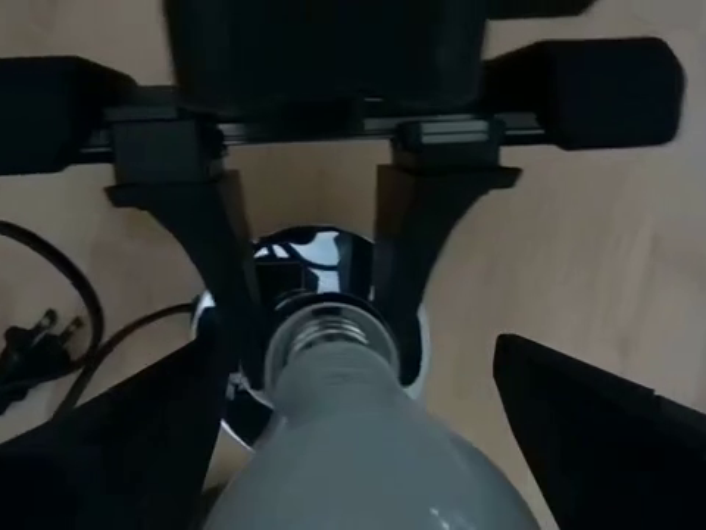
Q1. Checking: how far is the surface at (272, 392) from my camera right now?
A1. 12.4 centimetres

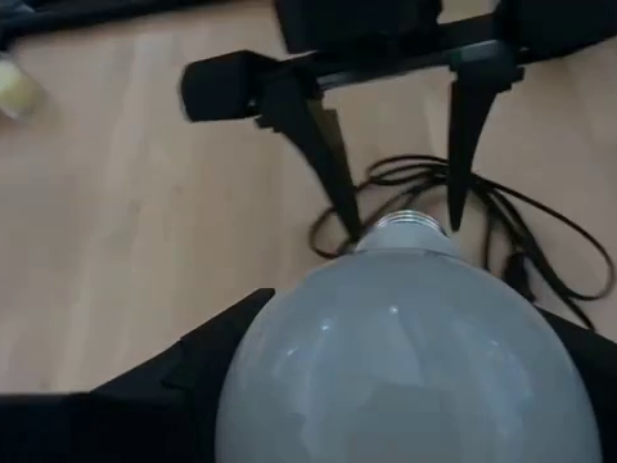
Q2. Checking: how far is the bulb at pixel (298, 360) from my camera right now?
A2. 6.9 centimetres

